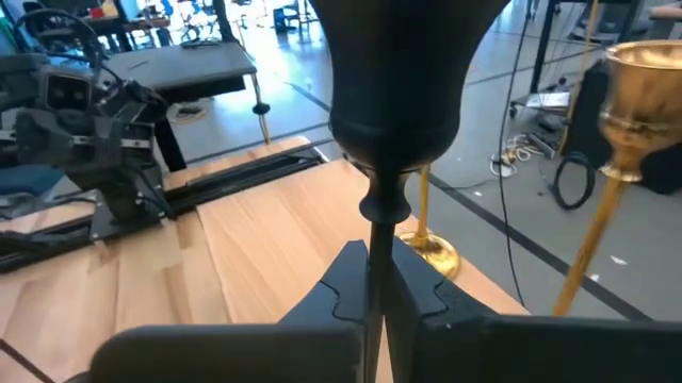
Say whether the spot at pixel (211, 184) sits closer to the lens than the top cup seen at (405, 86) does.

No.

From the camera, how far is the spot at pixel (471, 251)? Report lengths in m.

1.61m.

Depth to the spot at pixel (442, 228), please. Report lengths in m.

1.75m.

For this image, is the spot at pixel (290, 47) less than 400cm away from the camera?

No.

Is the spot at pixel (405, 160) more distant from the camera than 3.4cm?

Yes.

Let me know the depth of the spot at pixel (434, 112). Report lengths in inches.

3in.

